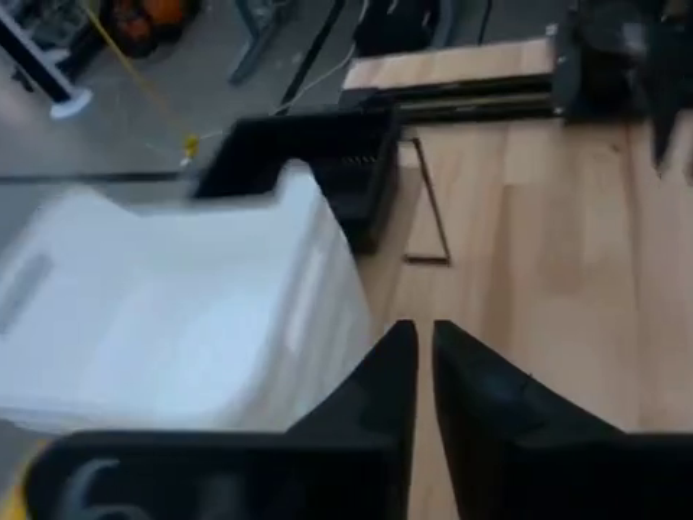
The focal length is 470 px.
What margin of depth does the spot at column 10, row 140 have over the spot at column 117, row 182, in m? roughly 0.68 m
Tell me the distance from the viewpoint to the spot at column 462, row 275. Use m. roughly 0.50 m
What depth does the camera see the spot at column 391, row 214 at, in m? roughly 0.38 m
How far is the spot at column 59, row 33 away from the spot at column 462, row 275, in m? roughly 4.02 m
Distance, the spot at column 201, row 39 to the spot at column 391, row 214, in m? roughly 3.33 m
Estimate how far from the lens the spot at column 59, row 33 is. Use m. roughly 3.49 m
